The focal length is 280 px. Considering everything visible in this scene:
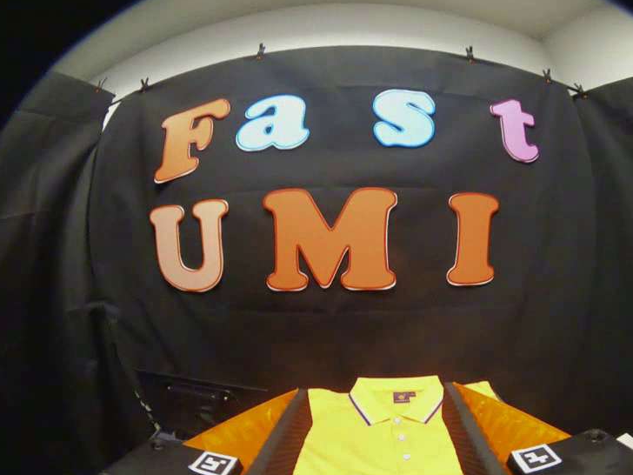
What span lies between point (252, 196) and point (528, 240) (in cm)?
88.4

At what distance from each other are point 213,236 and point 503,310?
955 mm

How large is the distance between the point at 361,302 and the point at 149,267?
74.5cm

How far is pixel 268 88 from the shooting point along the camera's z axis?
2.860 ft

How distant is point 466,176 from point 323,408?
2.655 ft

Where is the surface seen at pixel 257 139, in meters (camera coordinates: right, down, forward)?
(-0.198, -0.358, 0.850)

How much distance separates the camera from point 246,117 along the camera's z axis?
2.847 ft

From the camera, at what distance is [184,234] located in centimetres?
85.8

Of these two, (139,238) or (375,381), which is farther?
(139,238)

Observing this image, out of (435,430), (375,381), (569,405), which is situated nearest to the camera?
(435,430)

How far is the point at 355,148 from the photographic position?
81.2 centimetres

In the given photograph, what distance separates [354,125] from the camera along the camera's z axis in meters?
0.82

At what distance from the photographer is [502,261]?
75.1cm

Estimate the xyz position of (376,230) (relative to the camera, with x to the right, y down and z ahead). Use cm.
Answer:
(16.6, -2.2, 78.0)

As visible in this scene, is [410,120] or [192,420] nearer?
[192,420]

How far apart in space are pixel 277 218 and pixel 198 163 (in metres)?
0.38

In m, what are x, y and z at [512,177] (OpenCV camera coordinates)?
(0.626, -0.260, 0.765)

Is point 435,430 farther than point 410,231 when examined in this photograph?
No

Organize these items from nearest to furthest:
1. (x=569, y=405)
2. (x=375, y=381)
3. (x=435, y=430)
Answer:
(x=435, y=430) → (x=375, y=381) → (x=569, y=405)

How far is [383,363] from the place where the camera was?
2.545 ft

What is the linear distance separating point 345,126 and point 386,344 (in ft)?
2.54

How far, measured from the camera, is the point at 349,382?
30.91 inches

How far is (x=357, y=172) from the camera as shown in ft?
2.62
